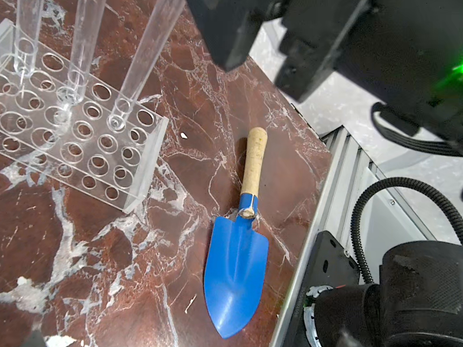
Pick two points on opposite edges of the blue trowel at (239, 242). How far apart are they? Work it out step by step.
Actual span ≈ 21.0 cm
Edges: (223, 338), (259, 127)
Span in the image = √((259 - 223)² + (338 - 127)²) = 214 px
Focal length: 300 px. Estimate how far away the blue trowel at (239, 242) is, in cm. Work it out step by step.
Distance = focal length × actual span / span in the image = 300 × 21.0 / 214 = 29.4 cm
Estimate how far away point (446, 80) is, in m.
0.10
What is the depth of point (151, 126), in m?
0.28
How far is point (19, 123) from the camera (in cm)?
21.9
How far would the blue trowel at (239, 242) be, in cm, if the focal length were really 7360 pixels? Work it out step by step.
Distance = focal length × actual span / span in the image = 7360 × 21.0 / 214 = 722.2 cm
